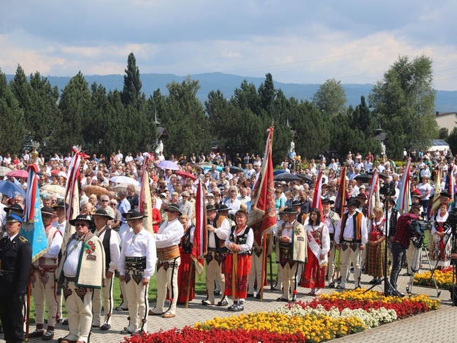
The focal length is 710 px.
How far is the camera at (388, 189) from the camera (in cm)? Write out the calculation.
Endpoints: (379, 190), (395, 190)
True size ≈ 31.8 cm
Size in pixels = 395 - 379 = 16 px
Depth = focal length × true size / size in pixels = 710 × 31.8 / 16 = 1411.1 cm
